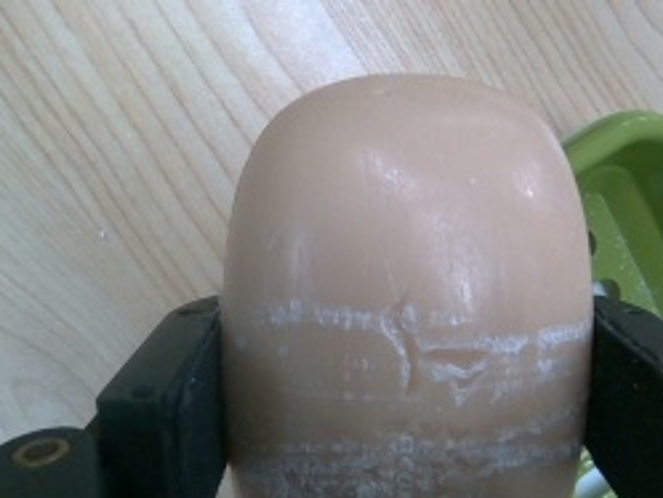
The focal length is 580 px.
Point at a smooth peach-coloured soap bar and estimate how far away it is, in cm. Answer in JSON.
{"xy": [406, 320], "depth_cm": 7.1}
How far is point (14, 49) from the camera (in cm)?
14.9
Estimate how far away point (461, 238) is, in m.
0.072
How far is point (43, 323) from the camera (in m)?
0.159
